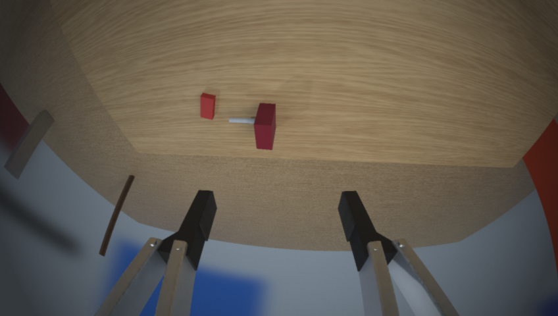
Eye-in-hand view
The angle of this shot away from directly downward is 53°.
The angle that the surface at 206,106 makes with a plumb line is 90°.
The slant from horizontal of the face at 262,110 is 90°.
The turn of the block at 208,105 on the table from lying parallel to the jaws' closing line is 75°.
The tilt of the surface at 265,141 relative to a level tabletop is 0°.
